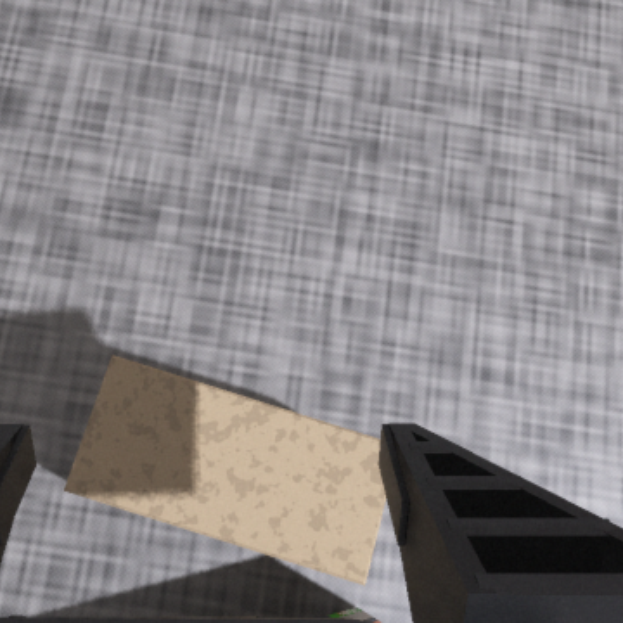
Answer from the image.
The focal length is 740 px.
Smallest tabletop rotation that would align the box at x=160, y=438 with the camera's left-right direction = 16°
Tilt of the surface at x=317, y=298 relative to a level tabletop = 0°
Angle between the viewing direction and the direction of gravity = 17°
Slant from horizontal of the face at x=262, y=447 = 0°
